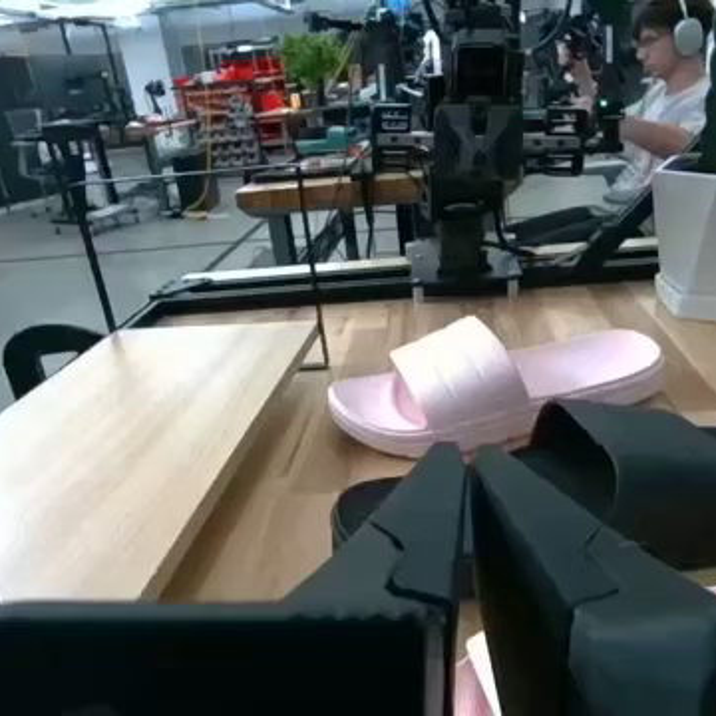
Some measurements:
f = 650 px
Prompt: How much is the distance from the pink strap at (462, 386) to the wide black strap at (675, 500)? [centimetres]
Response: 16.5 cm.

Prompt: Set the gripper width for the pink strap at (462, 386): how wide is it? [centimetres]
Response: 8.6 cm.

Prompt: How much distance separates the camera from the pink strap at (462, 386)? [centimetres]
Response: 42.8 cm.

